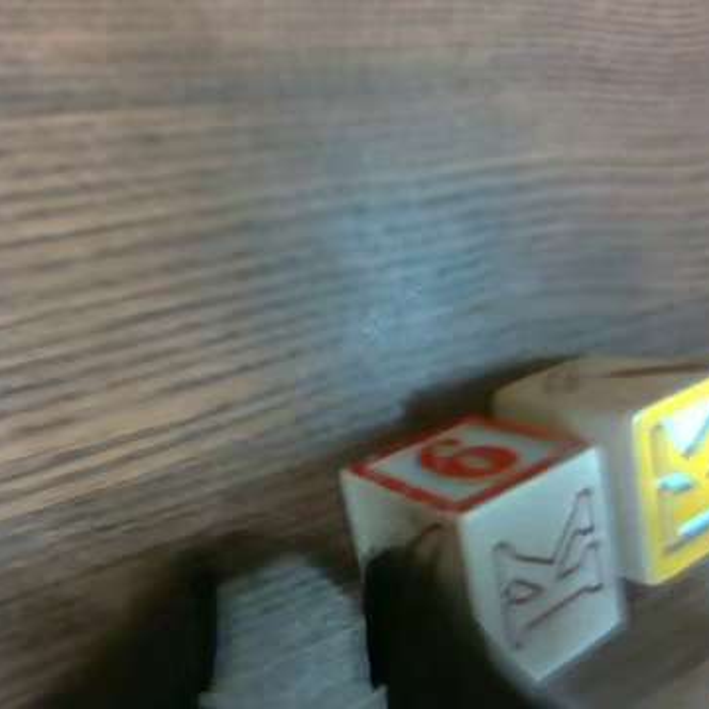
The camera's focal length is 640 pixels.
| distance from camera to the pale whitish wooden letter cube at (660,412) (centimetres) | 9.7 |
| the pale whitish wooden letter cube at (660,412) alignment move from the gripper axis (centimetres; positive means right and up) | [+5.6, +2.2] |
